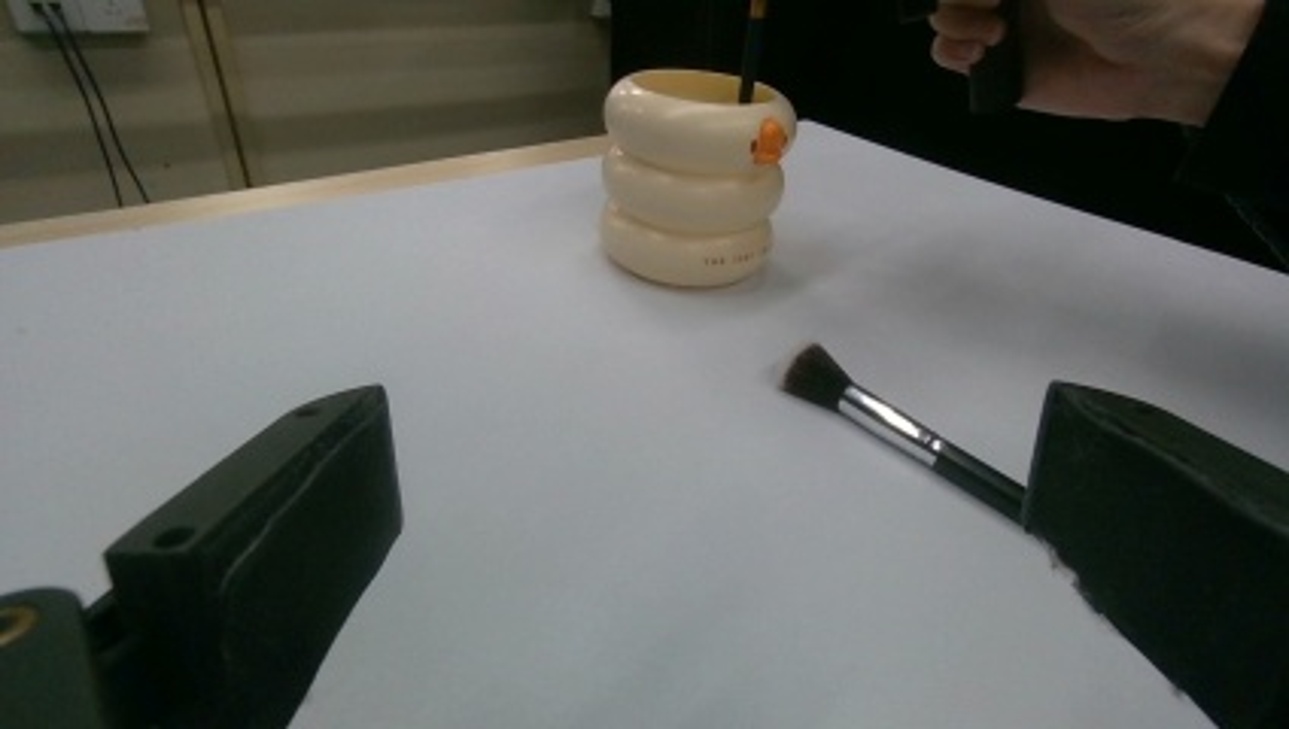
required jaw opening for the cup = 9.4 centimetres
